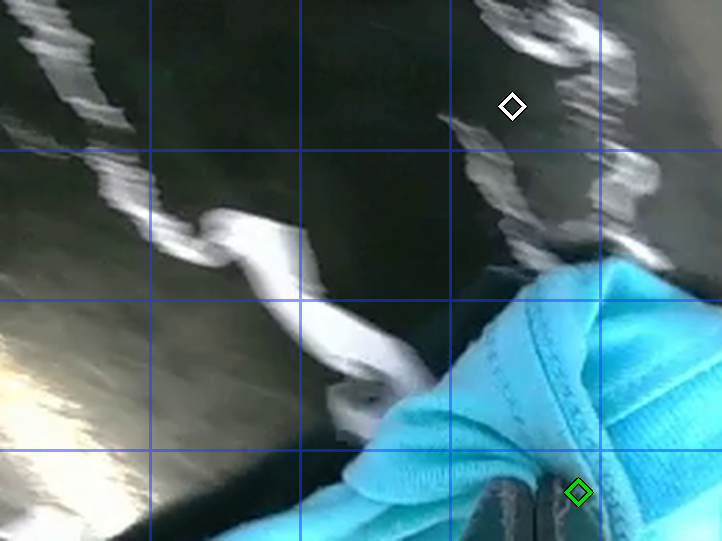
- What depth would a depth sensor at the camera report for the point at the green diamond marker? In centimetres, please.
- The camera sees the point at the green diamond marker at a depth of 14.3 cm.
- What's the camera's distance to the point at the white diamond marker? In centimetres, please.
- In camera coordinates, the point at the white diamond marker has a depth of 14.5 cm.
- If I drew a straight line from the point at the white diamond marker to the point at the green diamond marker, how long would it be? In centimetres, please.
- The real-world distance between the point at the white diamond marker and the point at the green diamond marker is approximately 5.2 cm.
